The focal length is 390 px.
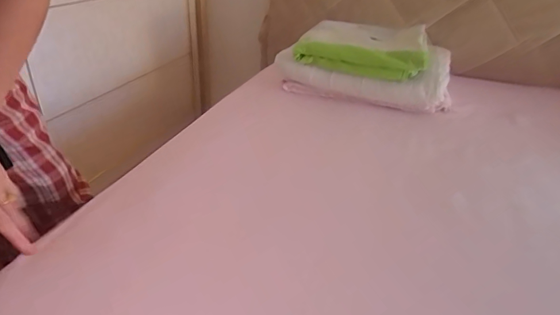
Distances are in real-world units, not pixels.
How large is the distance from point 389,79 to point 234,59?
0.71 m

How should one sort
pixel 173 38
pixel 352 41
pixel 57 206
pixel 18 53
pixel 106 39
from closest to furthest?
pixel 18 53 < pixel 57 206 < pixel 352 41 < pixel 106 39 < pixel 173 38

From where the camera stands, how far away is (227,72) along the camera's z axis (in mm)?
1453

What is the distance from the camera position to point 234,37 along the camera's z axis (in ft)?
4.58

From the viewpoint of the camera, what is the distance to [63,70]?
1.03 metres

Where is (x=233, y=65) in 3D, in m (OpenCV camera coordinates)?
(-0.170, -0.333, 1.429)

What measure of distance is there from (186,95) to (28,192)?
2.983 feet

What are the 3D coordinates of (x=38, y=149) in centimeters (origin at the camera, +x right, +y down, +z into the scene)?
(-35.8, -1.2, 58.3)

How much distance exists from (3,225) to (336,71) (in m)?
0.68

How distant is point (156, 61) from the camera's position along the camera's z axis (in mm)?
1291

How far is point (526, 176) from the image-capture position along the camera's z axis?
618mm

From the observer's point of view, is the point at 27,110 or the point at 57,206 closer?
the point at 27,110

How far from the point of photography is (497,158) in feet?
2.15

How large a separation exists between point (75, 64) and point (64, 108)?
12.6cm

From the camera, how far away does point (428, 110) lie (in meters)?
0.87

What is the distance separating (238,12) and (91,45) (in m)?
0.50

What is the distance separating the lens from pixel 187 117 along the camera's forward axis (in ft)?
4.86

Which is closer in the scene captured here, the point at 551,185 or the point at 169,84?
the point at 551,185

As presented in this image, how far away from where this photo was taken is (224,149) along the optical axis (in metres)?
0.90

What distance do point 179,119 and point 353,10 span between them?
28.34 inches

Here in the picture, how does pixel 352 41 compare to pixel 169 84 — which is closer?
pixel 352 41

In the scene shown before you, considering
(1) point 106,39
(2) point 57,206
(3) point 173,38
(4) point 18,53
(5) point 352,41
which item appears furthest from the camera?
(3) point 173,38

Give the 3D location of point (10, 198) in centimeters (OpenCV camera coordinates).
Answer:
(-35.1, 5.3, 51.2)
